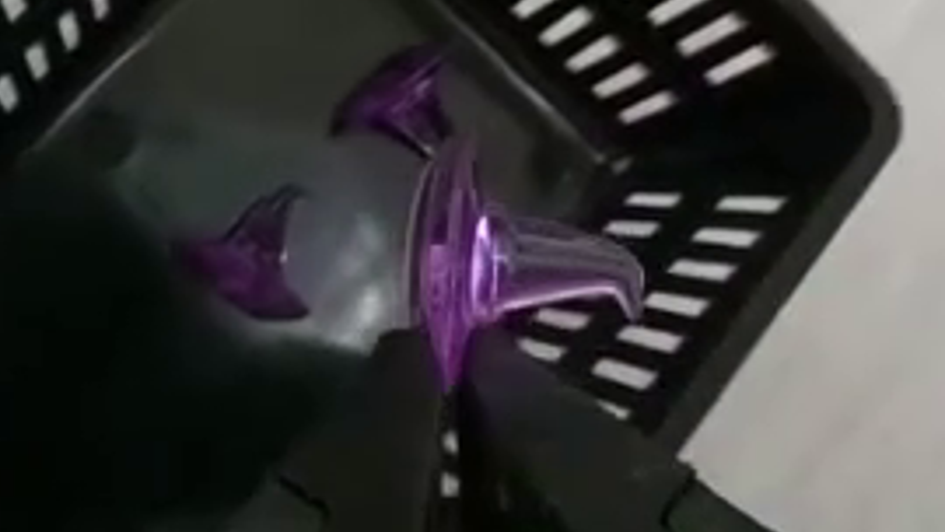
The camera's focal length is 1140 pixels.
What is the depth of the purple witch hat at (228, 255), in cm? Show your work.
Physical size ≈ 1.8 cm
Opposite edges: (176, 257), (285, 253)
Apparent size = √((285 - 176)² + (257 - 253)²) = 109 px
Distance from the camera = focal length · physical size / apparent size = 1140 · 1.8 / 109 = 18.8 cm
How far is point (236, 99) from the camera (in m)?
0.197
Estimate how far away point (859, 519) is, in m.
0.223
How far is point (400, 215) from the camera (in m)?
0.202
